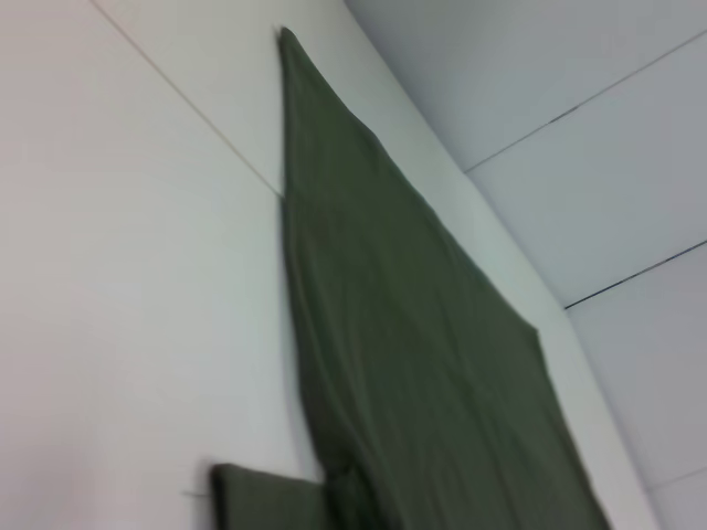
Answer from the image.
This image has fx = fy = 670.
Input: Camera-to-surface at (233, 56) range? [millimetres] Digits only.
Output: 474
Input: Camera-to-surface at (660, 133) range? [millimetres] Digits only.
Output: 1050
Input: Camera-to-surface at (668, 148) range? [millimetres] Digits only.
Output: 1068
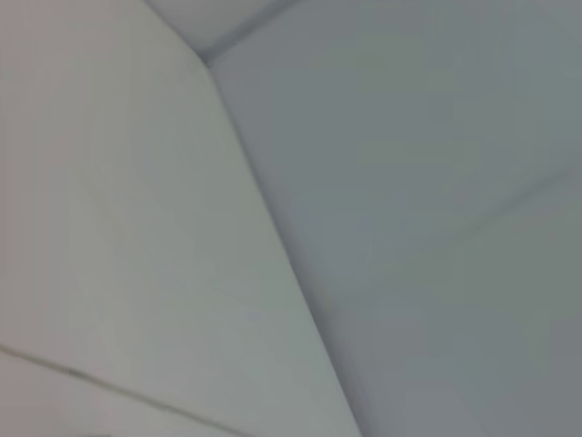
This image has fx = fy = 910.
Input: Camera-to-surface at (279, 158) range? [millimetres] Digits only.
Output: 1087
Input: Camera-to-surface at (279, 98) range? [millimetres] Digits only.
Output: 1110
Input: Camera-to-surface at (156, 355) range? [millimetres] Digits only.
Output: 602
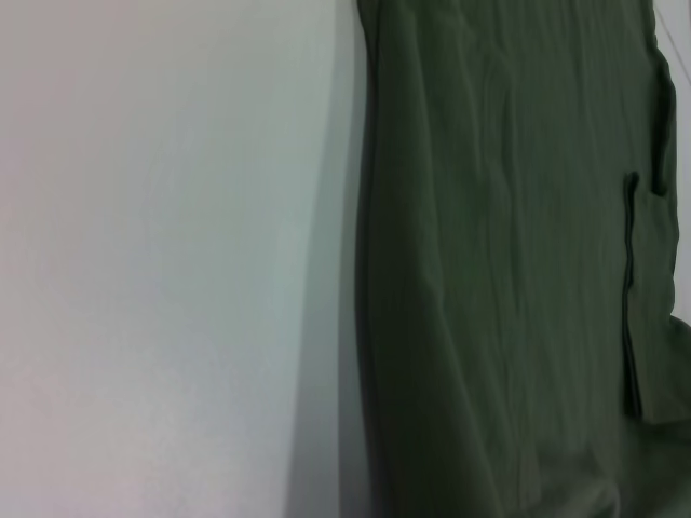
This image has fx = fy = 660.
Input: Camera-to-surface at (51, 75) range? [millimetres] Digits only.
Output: 120
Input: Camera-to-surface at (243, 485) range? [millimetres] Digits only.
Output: 147
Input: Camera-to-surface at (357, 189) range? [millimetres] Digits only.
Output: 197
